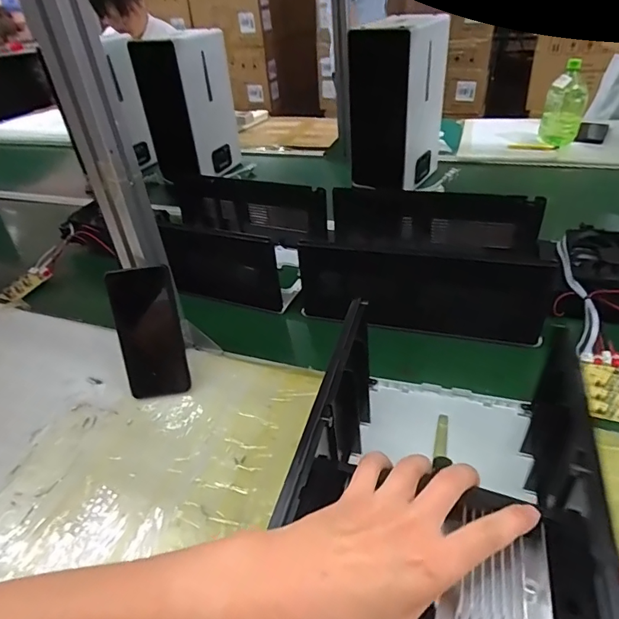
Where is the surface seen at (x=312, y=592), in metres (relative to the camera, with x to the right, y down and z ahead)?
(0.001, 0.149, 0.240)

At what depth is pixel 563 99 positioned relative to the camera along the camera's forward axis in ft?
3.681

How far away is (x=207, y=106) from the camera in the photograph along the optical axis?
1.108m

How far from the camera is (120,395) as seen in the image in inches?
22.98

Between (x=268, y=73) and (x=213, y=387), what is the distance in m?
2.465

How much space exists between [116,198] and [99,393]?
0.280m

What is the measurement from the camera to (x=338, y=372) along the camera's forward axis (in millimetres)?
405

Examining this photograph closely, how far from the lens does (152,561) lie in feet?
0.832

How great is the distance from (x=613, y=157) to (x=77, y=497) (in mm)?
1262

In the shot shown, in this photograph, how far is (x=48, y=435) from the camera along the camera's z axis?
55.3 centimetres

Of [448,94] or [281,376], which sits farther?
[448,94]

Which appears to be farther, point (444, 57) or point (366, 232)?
point (444, 57)

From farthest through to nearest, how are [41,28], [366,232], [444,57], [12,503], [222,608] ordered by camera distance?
1. [444,57]
2. [366,232]
3. [12,503]
4. [41,28]
5. [222,608]

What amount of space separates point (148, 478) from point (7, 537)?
13.8cm

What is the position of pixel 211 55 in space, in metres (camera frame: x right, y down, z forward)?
(-0.229, -0.593, 1.066)

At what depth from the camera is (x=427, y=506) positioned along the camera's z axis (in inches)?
11.53

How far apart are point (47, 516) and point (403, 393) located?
40.5 cm

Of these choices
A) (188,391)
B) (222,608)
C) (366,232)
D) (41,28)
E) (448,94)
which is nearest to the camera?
(222,608)

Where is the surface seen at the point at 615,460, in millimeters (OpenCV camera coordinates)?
(303, 150, 451)

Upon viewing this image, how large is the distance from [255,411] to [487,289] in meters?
0.347

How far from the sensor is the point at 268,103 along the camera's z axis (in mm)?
2667

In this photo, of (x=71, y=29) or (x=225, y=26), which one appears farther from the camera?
(x=225, y=26)

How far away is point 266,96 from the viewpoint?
2626 millimetres
